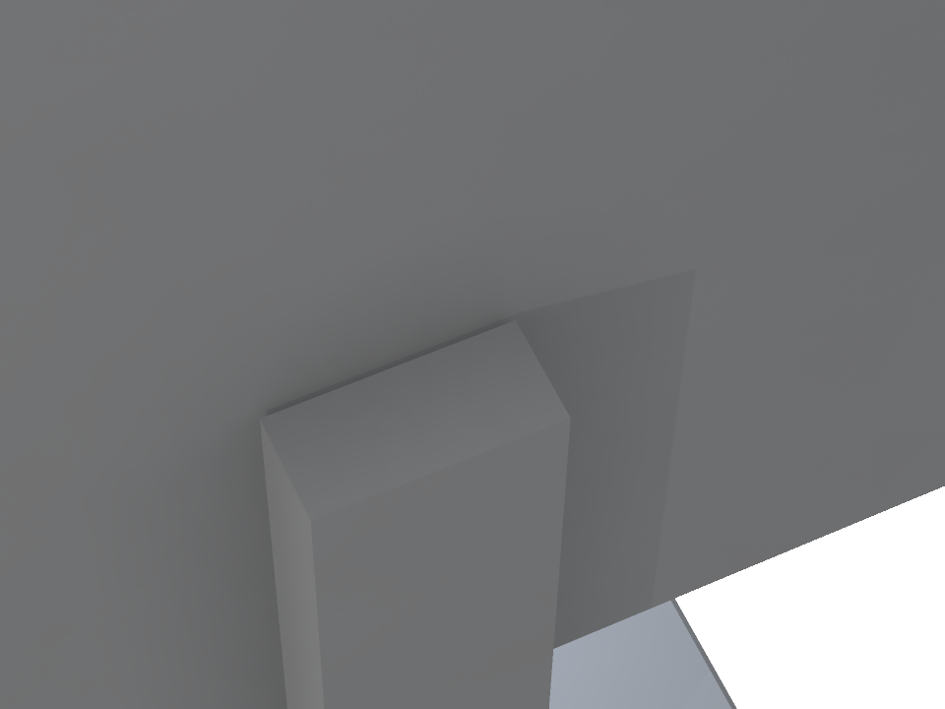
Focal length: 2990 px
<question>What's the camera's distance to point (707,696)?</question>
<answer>~84.8 cm</answer>
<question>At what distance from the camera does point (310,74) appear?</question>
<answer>~50.1 cm</answer>
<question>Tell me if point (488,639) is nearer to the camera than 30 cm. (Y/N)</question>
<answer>N</answer>
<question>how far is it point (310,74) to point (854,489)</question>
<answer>~27.5 cm</answer>
